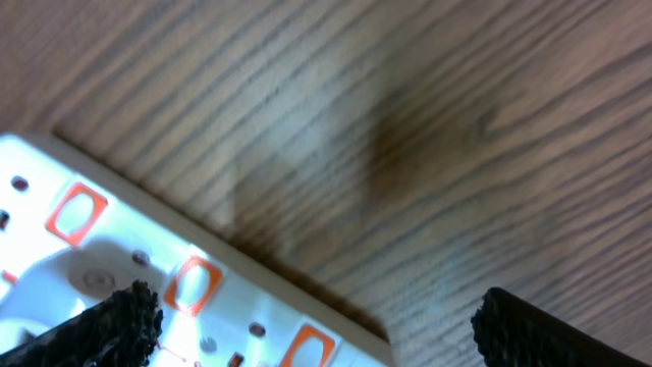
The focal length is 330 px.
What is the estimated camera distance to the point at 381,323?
15.3 centimetres

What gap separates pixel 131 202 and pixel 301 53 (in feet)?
0.302

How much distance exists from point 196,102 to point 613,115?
0.171 m

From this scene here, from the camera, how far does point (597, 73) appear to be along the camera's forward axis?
0.129 m

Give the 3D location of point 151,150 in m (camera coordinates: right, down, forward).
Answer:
(-0.076, -0.014, 0.146)

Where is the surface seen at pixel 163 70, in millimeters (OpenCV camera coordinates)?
(-68, -47, 139)

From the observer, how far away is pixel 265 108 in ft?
0.457

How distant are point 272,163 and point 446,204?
77 mm

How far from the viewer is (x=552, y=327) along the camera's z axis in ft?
0.226

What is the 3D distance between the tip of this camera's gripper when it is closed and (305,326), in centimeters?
4.6

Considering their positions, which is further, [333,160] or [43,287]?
[333,160]

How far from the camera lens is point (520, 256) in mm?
144

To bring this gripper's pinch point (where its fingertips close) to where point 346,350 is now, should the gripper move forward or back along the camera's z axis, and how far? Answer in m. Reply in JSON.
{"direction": "forward", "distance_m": 0.039}

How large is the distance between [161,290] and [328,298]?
0.071 m

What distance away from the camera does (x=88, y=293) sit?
10.2 centimetres

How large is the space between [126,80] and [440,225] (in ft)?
0.490

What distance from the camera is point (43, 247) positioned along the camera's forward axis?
0.128m

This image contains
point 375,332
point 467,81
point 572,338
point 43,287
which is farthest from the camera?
point 375,332

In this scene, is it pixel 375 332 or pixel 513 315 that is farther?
pixel 375 332

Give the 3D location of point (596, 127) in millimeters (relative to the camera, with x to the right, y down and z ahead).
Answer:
(111, -22, 133)

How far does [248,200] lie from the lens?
147 millimetres

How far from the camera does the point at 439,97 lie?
0.134m

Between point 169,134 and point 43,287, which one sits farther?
point 169,134

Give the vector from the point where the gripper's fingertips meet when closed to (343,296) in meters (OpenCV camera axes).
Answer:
(0.010, 0.018, 0.057)

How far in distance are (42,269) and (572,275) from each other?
203 millimetres

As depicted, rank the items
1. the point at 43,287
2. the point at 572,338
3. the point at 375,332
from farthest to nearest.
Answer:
the point at 375,332, the point at 43,287, the point at 572,338

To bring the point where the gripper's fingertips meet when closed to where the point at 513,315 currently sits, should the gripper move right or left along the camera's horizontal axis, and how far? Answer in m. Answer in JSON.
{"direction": "right", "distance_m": 0.047}
